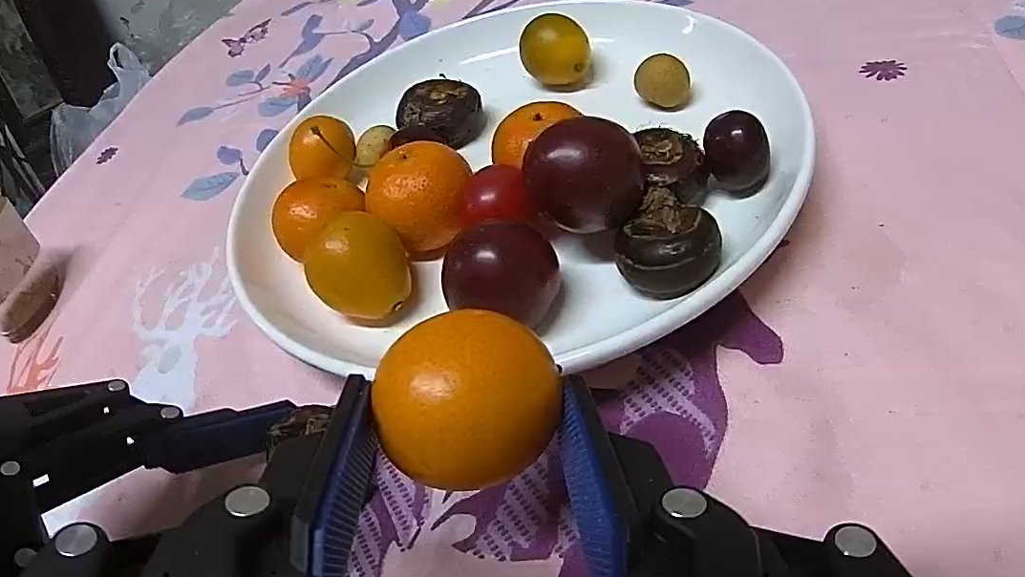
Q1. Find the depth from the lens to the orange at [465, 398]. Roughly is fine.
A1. It's about 11 cm away.

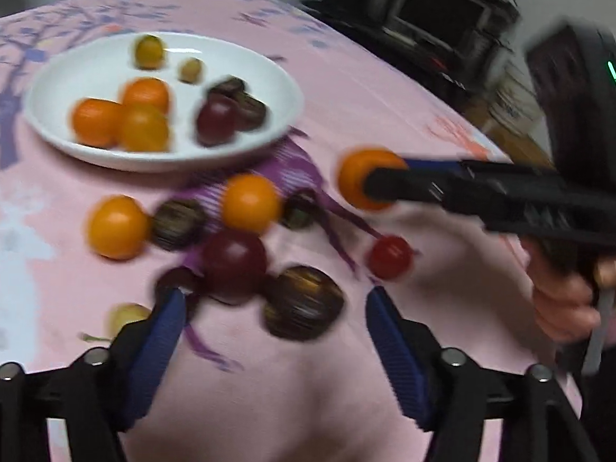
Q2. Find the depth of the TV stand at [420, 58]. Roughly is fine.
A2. It's about 96 cm away.

